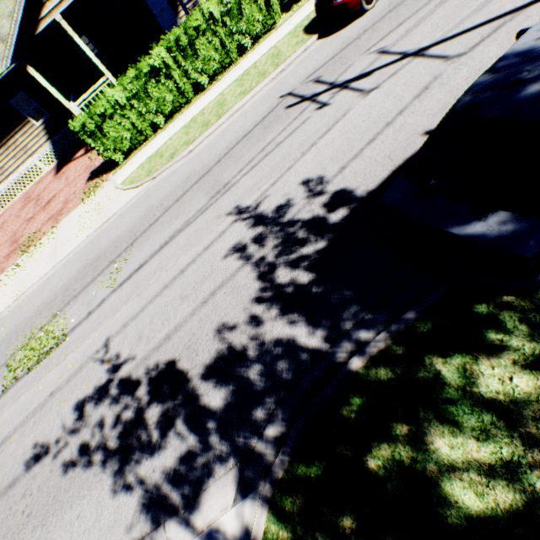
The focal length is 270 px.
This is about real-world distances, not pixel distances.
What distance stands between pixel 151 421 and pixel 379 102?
796 cm

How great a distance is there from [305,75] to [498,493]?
395 inches

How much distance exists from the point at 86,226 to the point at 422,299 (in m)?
11.4

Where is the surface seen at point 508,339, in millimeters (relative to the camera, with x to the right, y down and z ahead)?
(2617, 764, 2965)

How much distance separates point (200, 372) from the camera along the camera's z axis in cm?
469

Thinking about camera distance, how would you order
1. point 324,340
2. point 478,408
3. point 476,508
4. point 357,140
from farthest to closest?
point 357,140, point 324,340, point 478,408, point 476,508

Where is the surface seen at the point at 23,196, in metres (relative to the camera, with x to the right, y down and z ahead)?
(-16.67, -4.99, 18.23)

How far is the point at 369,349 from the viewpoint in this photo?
11.7ft

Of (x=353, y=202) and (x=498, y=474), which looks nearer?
(x=498, y=474)

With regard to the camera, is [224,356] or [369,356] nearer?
[369,356]

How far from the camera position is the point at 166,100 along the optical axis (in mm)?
11359

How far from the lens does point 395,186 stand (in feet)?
11.0

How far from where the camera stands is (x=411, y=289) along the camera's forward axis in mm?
3807

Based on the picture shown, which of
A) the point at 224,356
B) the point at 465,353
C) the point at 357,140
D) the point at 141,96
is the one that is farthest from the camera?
the point at 141,96

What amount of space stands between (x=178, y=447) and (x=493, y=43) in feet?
31.0

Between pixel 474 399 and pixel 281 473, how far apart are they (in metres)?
2.36

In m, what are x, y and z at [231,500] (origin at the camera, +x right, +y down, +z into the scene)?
(-0.50, 2.99, 3.50)

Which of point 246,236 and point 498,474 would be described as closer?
point 498,474

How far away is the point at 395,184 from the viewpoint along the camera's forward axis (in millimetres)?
3383

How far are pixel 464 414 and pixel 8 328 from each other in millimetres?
12470

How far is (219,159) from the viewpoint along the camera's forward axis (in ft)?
27.0

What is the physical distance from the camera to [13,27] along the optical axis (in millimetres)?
10852

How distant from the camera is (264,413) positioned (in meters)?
3.85
